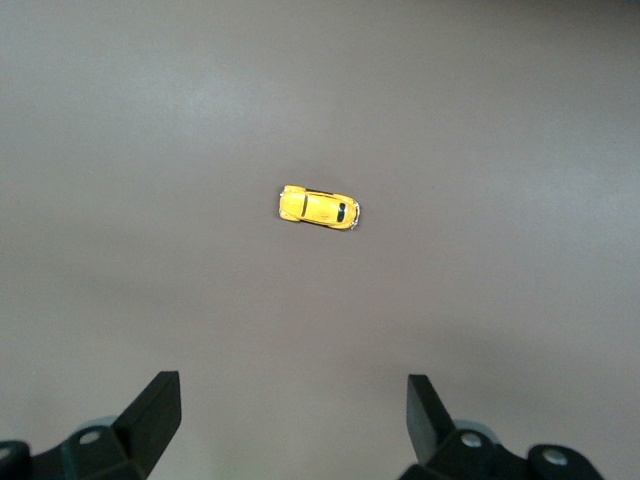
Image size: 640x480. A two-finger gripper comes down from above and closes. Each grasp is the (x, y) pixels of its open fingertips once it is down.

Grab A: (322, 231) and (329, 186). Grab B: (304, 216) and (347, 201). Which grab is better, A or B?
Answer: A

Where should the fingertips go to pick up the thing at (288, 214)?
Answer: [[315, 229], [323, 185]]

